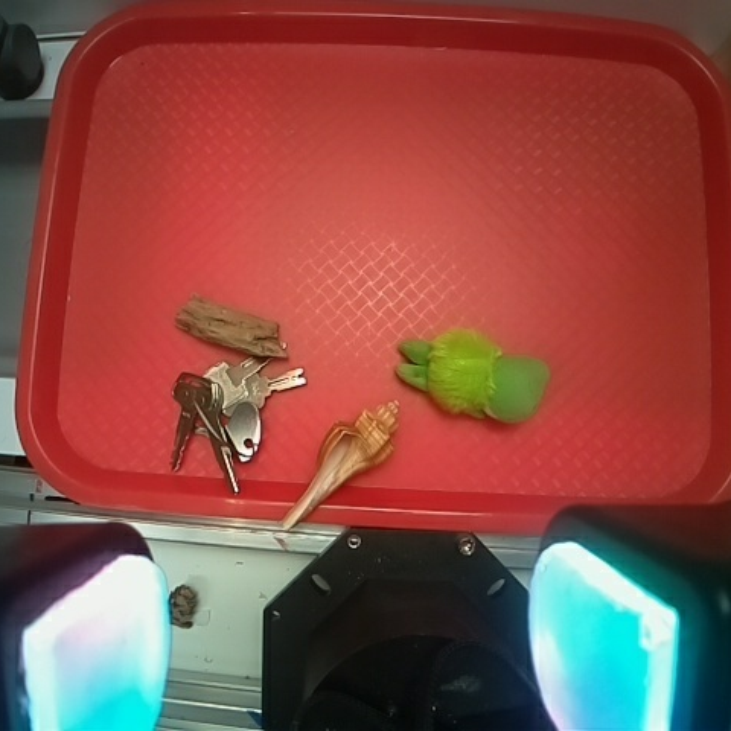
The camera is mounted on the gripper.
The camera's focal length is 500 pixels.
From one end to the other, the green plush toy is roughly 81 millimeters.
Looking through the camera, the green plush toy is about 263 millimeters away.
The span of the green plush toy from edge to edge is 42 millimeters.
